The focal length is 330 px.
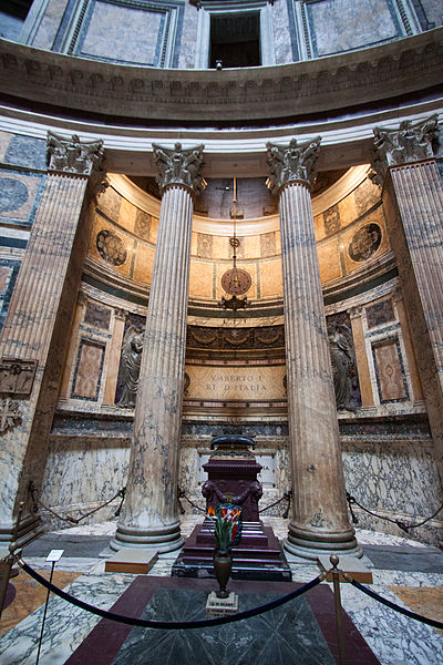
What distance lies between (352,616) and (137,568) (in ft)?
8.57

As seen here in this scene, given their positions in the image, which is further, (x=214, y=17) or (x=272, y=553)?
(x=214, y=17)

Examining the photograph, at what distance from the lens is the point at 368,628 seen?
3.10 m

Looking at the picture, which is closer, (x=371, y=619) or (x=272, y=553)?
(x=371, y=619)

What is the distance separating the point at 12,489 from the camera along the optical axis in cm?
543

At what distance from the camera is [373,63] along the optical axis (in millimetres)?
7723

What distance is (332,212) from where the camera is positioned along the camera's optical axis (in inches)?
425

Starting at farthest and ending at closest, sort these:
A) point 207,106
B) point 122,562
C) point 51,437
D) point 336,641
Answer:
point 207,106 > point 51,437 > point 122,562 > point 336,641

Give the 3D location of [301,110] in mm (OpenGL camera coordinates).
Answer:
(2010, 5559, -8242)

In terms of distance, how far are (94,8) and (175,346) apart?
35.9 feet

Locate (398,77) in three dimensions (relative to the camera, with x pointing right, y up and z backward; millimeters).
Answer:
(4169, 6025, -7770)

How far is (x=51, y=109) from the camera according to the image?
27.0 ft

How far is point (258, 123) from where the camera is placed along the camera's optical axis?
331 inches

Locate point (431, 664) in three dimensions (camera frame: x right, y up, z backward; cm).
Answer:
(168, -265, -263)

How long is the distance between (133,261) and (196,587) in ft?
28.7

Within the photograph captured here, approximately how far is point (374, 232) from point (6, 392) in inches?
372

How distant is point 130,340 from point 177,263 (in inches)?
139

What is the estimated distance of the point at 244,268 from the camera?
1219 centimetres

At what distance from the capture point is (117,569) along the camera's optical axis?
4.32m

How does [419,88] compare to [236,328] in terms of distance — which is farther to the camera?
[236,328]

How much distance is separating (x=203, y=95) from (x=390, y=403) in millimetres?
8871

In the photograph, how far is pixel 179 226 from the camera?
7.05 meters

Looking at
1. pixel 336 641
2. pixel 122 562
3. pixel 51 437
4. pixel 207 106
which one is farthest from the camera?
pixel 207 106
